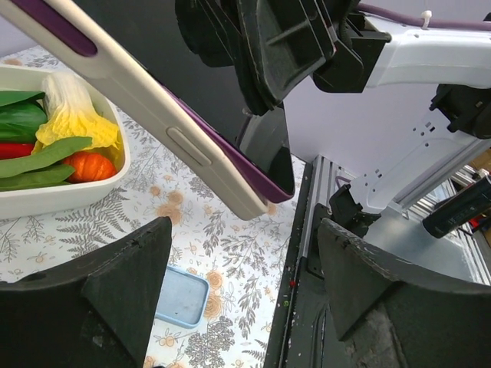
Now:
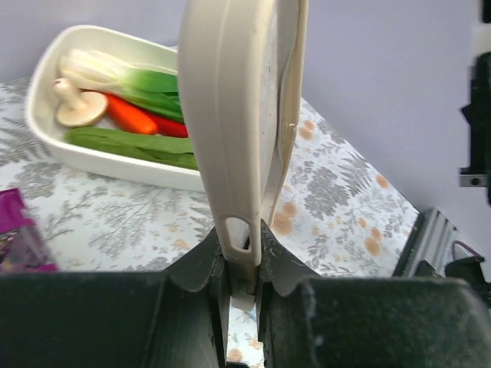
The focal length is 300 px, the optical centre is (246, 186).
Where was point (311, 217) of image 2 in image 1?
[200, 198]
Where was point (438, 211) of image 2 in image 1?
[322, 157]
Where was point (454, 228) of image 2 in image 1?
[339, 168]
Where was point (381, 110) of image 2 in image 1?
hidden
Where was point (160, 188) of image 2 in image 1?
[12, 221]
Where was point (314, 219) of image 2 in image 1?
[204, 199]
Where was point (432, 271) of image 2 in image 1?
[327, 210]
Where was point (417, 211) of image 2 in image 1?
[304, 162]
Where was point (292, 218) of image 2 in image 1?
[180, 205]
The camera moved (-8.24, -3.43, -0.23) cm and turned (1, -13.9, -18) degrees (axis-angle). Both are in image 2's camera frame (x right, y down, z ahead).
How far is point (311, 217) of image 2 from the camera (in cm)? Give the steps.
Match in image 1: (200, 198)
Lens distortion: small
Corrected for the turn = (200, 198) rotated by (-1, 13.9, 18) degrees = (270, 200)
Shift in x = 270 - 311 = -41 px
Pixels from centre = 270 - 246 = 24 px
Depth = (focal length * move right - pixels from centre * move ahead) / shift = (300 * (-8.24) - 24 * (-0.23)) / (-41) = (-2472 - (-5.52)) / (-41) = -2466.48 / (-41) = 60.2 cm
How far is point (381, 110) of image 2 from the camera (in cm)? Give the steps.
Match in image 1: hidden, so can't triangulate
Estimated depth ≈ 77.5 cm
